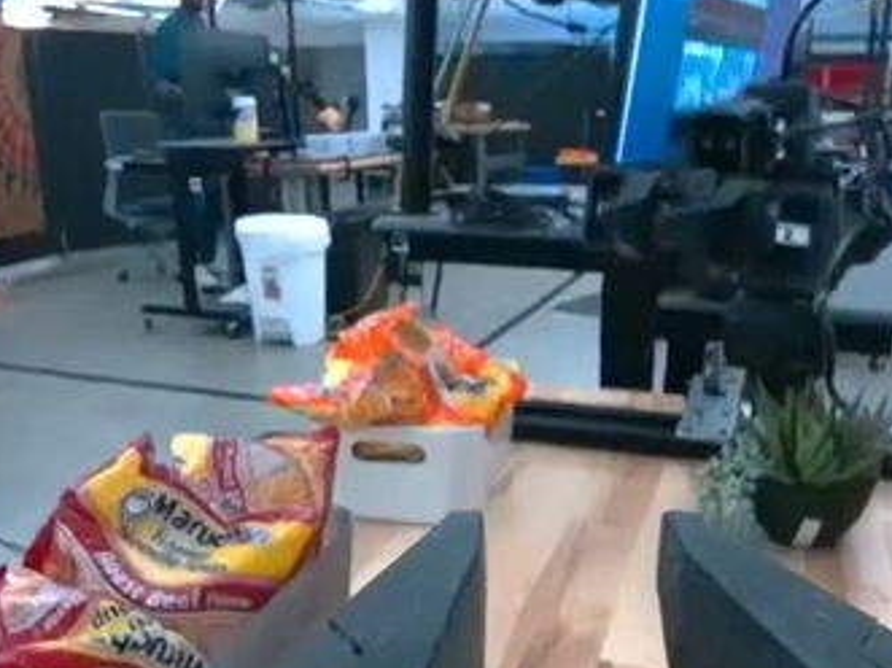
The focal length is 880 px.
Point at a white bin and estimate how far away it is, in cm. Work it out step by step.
Location: (281, 238)
Edge pixels: (281, 214), (281, 338)
Apparent size = 338 − 214 = 124 px
Physical size ≈ 57.9 cm
Depth = focal length × physical size ÷ apparent size = 880 × 57.9 ÷ 124 = 410.9 cm
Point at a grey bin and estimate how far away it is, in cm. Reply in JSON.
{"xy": [311, 599], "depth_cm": 46.0}
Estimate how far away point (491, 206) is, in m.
1.298
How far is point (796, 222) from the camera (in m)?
0.542
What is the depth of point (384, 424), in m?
0.642
